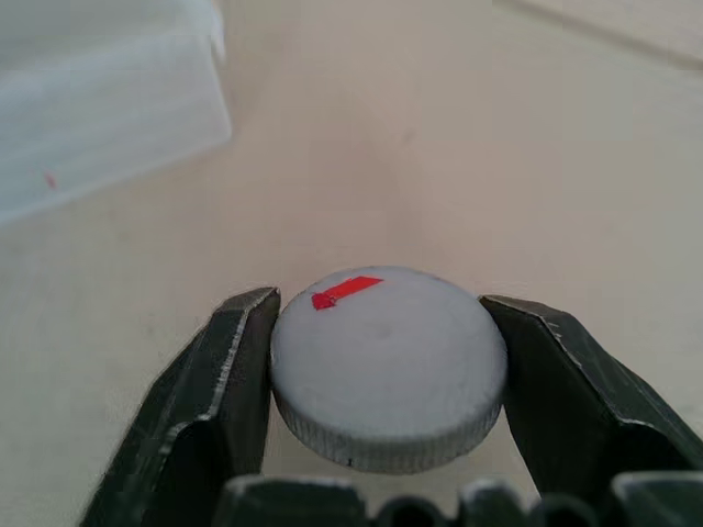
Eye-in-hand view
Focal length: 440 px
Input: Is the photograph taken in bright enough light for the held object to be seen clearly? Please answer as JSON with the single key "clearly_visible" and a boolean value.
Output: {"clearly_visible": true}
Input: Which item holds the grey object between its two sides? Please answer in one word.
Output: Gripper
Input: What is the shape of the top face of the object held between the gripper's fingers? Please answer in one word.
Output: Round
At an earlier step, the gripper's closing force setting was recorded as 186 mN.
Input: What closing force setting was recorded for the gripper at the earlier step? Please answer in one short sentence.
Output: The recorded closing force setting was 186 mN.
Input: What is the distance between the camera and the spot at pixel [335, 307]? Use inches. No need to be exact.
Output: 4
Input: What depth would a depth sensor at the camera report for the grey lid at [389, 368]? Use inches. No need to be exact.
Output: 3
Input: Find the depth of the spot at pixel [331, 381]. Use inches. No need to be exact.
Output: 3
Input: If I'm looking through this camera, how far away is the spot at pixel [377, 435]? Use inches. No need to be exact.
Output: 3
